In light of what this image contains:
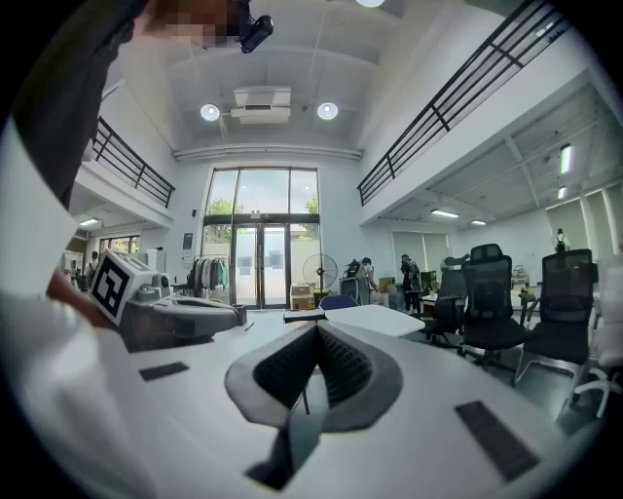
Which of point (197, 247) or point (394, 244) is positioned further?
point (394, 244)

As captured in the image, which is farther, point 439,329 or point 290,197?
point 290,197

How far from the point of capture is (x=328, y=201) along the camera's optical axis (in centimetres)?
460.7

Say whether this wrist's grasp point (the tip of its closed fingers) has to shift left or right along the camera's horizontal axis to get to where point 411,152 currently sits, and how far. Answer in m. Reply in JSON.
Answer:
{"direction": "right", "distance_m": 2.042}

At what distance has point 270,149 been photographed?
13.646 feet

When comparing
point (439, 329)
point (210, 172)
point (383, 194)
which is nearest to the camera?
point (439, 329)

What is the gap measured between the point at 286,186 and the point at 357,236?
290.7 cm

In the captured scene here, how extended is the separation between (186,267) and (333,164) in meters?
5.829

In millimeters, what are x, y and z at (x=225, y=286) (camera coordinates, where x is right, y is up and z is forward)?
(-2618, -1114, 3686)

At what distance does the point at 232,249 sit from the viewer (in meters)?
4.004

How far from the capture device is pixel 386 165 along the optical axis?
3.336m

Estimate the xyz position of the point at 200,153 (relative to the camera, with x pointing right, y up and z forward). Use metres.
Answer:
(-3.886, 3.088, 3.579)

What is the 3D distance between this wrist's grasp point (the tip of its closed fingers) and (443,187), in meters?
4.027

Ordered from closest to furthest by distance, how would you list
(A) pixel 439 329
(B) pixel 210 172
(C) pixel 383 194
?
1. (A) pixel 439 329
2. (C) pixel 383 194
3. (B) pixel 210 172

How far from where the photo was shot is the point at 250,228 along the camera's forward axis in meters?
4.258

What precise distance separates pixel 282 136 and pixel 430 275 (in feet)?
23.089

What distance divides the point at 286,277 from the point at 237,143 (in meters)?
4.523

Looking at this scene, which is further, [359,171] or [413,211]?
[359,171]

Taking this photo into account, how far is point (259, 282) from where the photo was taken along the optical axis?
4.059 metres

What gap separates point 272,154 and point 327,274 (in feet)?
14.436

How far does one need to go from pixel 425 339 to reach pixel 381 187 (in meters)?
3.688

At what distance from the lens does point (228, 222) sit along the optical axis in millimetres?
4079

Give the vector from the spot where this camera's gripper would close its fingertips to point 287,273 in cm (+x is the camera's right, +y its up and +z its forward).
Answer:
(-87.9, -73.5, 414.4)

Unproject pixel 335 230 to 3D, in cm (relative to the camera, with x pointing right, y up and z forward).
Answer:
(55.1, 50.6, 448.1)

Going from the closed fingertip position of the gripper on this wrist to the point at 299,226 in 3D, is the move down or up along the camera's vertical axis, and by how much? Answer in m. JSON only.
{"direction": "up", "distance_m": 0.693}

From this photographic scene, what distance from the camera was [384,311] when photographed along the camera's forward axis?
1023 millimetres

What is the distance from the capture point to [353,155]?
4700 millimetres
